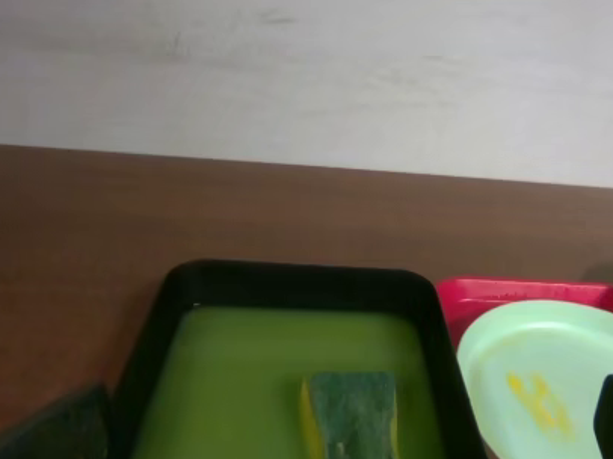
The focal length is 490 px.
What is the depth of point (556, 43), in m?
0.567
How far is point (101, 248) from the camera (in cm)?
42.3
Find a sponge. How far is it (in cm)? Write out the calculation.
Position in the image: (349, 417)
Edge pixels: (308, 442), (395, 435)
Span in the image = √((395 - 308)² + (442 - 435)²) = 87 px
Actual span ≈ 4.7 cm
Distance = focal length · actual span / span in the image = 490 · 4.7 / 87 = 26.5 cm
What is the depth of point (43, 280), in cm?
37.9
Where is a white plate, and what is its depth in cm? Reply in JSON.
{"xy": [550, 343], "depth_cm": 36.7}
